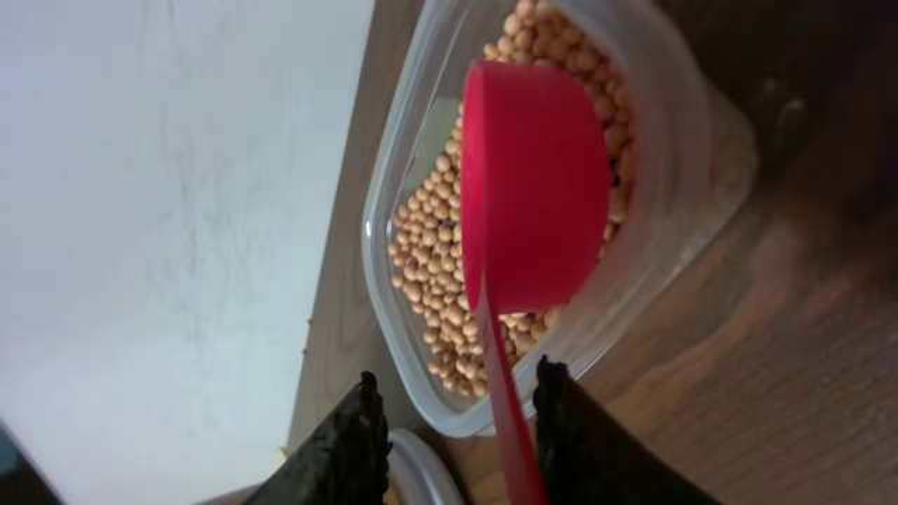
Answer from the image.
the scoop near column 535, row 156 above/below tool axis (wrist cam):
0.05 m up.
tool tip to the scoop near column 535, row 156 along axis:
0.03 m.
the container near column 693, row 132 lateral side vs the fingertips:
Right.
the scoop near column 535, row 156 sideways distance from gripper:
0.02 m right.
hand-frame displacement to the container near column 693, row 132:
0.05 m right, then 0.06 m up, then 0.02 m forward.
